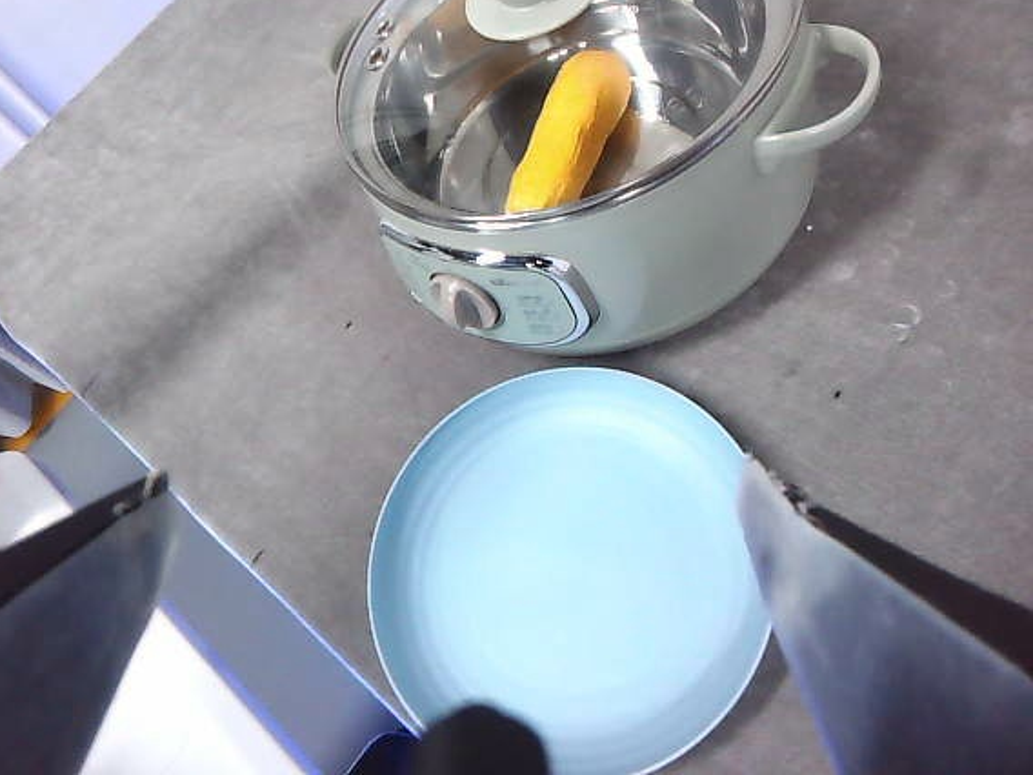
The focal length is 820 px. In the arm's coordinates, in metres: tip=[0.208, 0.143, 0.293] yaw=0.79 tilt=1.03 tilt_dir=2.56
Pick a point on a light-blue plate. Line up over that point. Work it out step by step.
Light-blue plate: at (562, 575)
Where the gripper would land: (661, 768)
Offset right in the picture ~ -0.036 m
Offset up in the picture ~ 0.085 m
Picture right, in the arm's axes = (cos(yaw), sin(yaw)) = (cos(0.79), sin(0.79)) = (0.704, 0.710)
Picture up, in the arm's axes = (-sin(yaw), cos(yaw)) = (-0.710, 0.704)
Move = offset right * picture right + offset up * picture up = -0.036 * (0.704, 0.710) + 0.085 * (-0.710, 0.704) = (-0.086, 0.034) m
New position = tip + move = (0.208, 0.143) + (-0.086, 0.034) = (0.122, 0.177) m
Length of the move = sqrt((-0.086)**2 + 0.034**2) = 0.092 m
Lined up before moving (within 0.02 m)? 0.092 >= 0.02, so no
